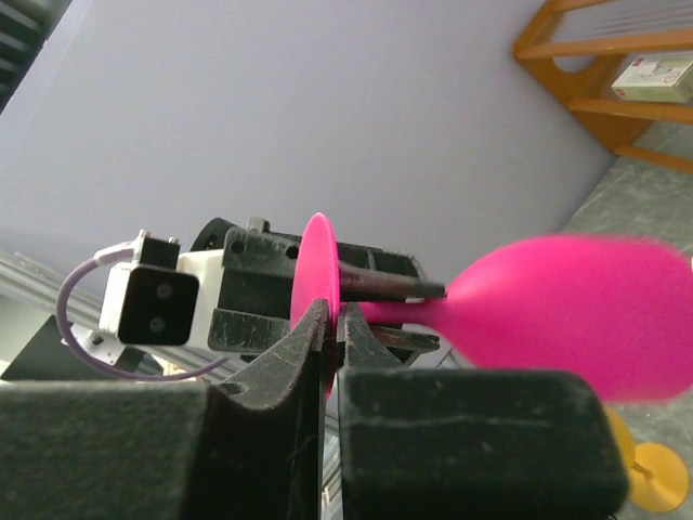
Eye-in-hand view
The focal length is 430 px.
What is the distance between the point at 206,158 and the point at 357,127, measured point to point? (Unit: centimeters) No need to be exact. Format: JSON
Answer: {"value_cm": 26}
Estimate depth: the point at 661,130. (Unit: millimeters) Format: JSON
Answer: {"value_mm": 748}
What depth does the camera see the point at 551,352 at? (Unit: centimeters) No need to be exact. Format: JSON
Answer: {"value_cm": 17}
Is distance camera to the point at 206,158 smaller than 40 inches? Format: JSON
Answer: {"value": true}
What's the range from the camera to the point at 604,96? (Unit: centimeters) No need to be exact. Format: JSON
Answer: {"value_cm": 70}
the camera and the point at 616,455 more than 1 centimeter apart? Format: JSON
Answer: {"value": true}
